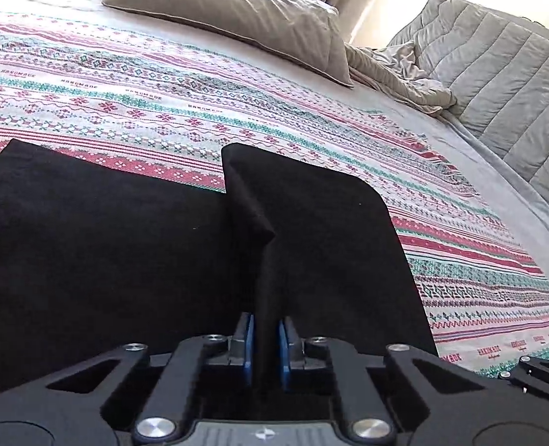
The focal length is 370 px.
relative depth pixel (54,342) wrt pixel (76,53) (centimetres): -27.4
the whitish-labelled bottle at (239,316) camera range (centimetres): not found
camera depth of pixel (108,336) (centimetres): 14.3
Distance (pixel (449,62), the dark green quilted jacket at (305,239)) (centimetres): no dark green quilted jacket in this image
